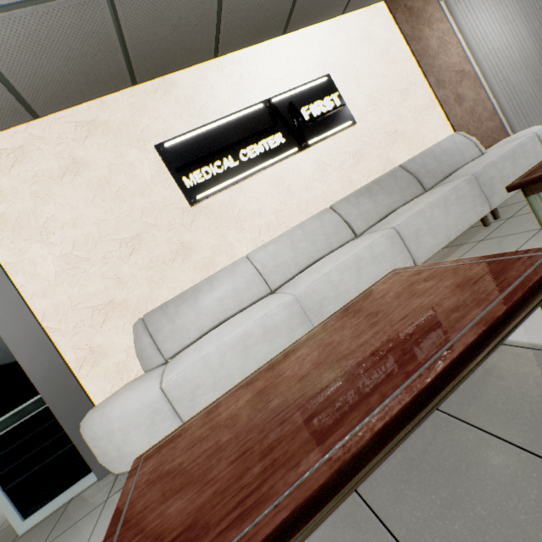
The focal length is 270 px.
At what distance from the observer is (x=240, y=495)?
637 mm

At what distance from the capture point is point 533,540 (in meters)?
0.70

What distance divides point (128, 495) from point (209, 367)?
111cm

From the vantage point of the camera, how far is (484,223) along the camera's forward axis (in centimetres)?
298

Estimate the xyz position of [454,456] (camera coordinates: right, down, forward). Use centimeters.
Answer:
(67, 68, 99)

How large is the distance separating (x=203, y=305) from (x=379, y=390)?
86.2 inches

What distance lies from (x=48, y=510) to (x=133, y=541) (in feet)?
9.29

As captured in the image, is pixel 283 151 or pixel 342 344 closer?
pixel 342 344

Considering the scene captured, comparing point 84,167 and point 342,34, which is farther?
point 342,34

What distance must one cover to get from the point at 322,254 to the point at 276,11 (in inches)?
110

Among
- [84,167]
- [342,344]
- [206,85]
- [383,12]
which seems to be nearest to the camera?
[342,344]

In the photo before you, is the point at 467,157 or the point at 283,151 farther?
the point at 467,157

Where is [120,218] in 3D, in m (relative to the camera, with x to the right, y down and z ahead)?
(-1.55, -0.54, 2.79)

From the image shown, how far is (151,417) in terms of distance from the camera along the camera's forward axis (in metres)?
1.91

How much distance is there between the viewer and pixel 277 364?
4.06 feet

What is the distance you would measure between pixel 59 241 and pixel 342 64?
4096 millimetres

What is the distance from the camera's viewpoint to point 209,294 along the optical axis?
107 inches

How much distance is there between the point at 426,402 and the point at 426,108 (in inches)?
188

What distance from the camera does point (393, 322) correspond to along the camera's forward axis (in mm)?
998

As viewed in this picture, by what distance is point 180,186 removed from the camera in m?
2.93

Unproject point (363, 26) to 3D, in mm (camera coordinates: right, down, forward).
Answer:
(1323, -3487, 3867)

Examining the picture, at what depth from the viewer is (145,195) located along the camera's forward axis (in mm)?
2879

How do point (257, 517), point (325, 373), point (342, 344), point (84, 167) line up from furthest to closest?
1. point (84, 167)
2. point (342, 344)
3. point (325, 373)
4. point (257, 517)
